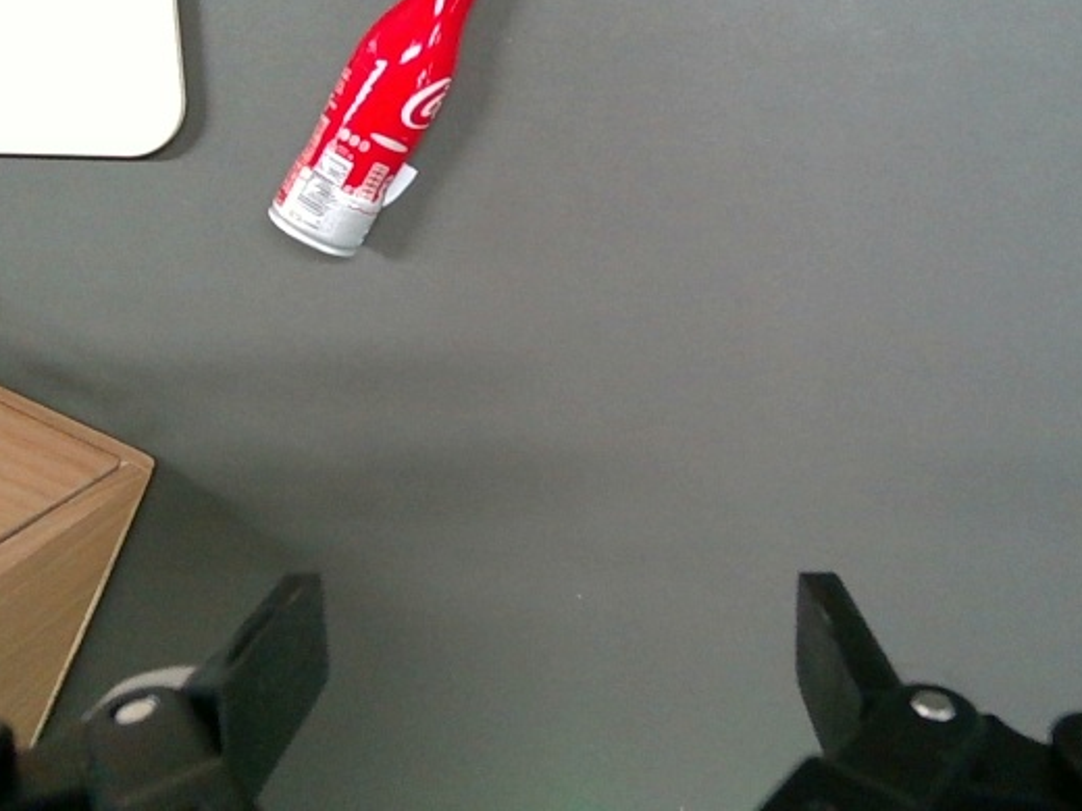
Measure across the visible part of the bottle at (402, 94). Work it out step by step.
Real span ~ 5.1 cm
Endpoints: (346, 64), (436, 113)
Span in pixels = sqrt((436 - 346)**2 + (113 - 64)**2) = 102 px
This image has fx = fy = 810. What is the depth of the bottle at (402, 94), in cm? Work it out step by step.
Distance = focal length * real span / span in pixels = 810 * 5.1 / 102 = 40.5 cm
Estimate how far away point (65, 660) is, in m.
0.49
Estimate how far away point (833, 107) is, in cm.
46.0
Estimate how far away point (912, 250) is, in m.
0.48
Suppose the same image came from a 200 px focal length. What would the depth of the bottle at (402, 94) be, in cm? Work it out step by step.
Distance = focal length * real span / span in pixels = 200 * 5.1 / 102 = 10.0 cm
